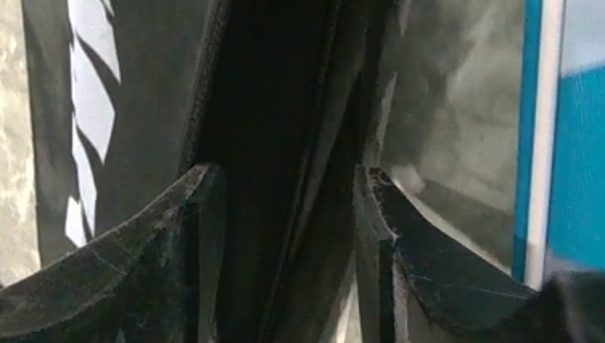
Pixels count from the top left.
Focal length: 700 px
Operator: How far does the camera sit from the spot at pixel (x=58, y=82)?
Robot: Roughly 24.6 centimetres from the viewpoint.
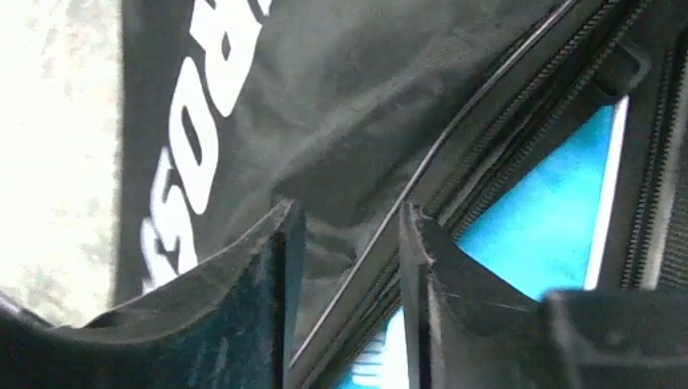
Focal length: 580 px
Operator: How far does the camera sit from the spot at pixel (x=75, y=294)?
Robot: Roughly 43.4 centimetres from the viewpoint.
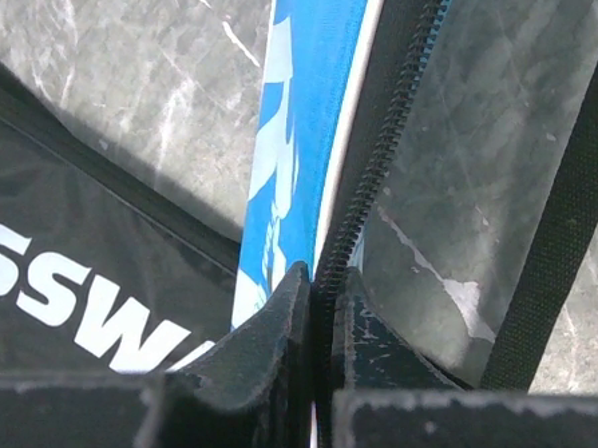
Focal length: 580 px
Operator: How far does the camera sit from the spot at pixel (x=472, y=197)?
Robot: Roughly 27.1 centimetres from the viewpoint.
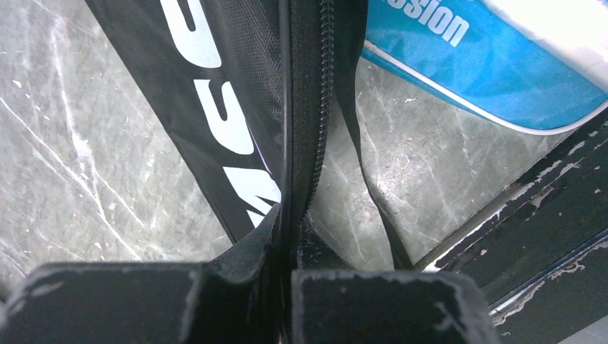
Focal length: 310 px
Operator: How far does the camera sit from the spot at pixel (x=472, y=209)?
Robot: Roughly 21.4 centimetres from the viewpoint.
